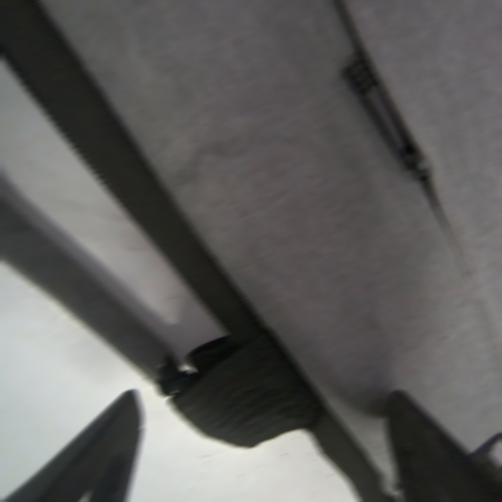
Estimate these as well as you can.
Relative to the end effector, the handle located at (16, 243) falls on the left.
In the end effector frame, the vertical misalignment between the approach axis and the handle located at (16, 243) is 0.04 m up.
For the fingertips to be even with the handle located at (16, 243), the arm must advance 0.03 m.
